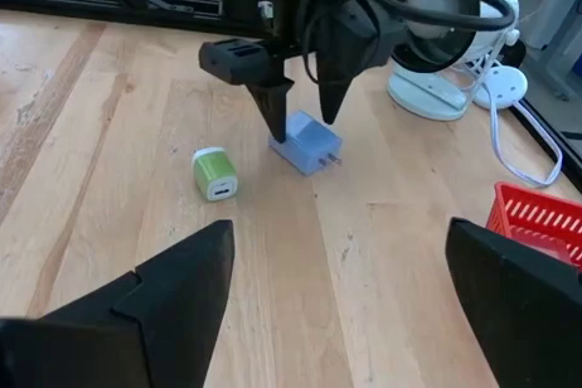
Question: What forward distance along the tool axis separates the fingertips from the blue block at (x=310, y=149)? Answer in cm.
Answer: approximately 24.7 cm

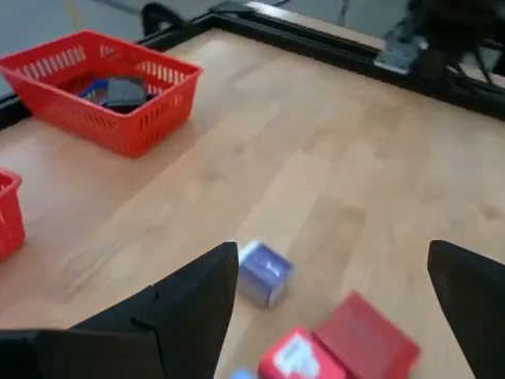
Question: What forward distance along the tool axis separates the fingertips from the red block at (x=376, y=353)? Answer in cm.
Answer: approximately 6.2 cm

